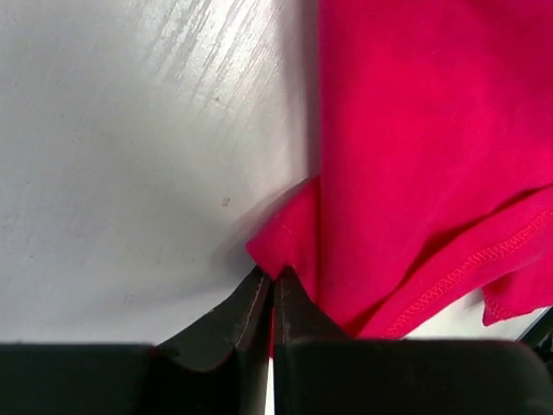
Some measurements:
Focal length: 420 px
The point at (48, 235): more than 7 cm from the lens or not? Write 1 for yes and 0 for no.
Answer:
1
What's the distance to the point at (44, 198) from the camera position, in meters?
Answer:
0.101 m.
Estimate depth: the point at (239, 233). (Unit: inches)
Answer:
5.2 in.
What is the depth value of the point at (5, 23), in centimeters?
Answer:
8.1 cm.
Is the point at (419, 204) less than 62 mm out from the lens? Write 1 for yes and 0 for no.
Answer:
0
